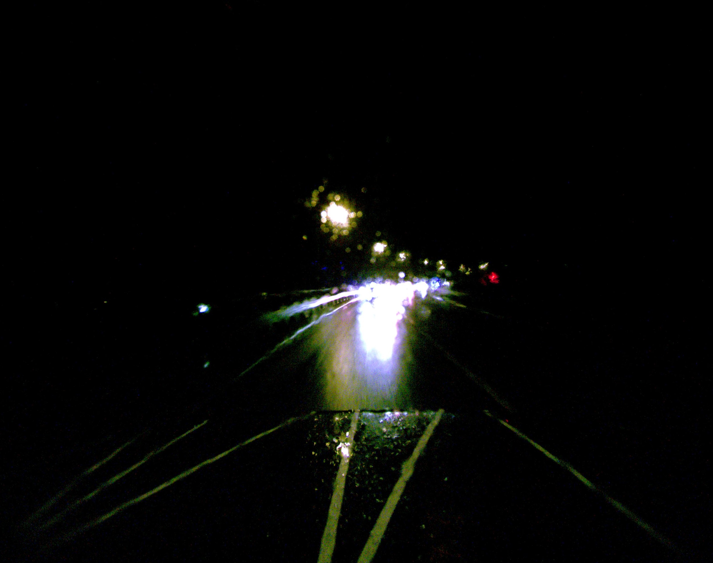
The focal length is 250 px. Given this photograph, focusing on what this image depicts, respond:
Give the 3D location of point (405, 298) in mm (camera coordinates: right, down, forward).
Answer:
(4479, 1371, 23818)

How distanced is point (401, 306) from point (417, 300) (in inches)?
220

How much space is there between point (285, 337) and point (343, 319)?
416 cm

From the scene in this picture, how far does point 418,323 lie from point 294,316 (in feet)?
15.6

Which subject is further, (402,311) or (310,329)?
(402,311)

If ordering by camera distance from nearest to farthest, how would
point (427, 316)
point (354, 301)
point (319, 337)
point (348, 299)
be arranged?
1. point (319, 337)
2. point (427, 316)
3. point (354, 301)
4. point (348, 299)

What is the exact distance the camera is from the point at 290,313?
882 cm

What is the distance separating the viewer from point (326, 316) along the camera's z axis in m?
12.3

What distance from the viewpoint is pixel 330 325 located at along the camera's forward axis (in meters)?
9.83

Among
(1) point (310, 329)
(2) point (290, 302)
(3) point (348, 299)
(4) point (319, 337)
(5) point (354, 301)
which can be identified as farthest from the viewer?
(3) point (348, 299)

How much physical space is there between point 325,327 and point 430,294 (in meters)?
22.5

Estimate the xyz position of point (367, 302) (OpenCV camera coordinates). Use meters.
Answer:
(0.82, 1.58, 21.34)

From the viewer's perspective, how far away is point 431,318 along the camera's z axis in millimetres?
11060

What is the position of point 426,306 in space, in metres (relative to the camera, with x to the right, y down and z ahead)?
(4.53, 1.47, 16.61)

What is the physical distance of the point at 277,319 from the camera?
7608mm

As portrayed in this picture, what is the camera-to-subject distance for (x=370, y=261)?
51728mm

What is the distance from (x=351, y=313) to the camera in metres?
13.5

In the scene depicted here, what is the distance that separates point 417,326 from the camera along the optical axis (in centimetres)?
926

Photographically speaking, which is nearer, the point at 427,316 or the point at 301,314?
the point at 301,314

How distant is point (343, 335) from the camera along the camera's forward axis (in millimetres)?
8009

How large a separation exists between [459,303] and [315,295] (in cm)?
1222

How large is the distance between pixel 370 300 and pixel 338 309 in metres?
6.96

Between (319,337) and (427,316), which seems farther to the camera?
(427,316)
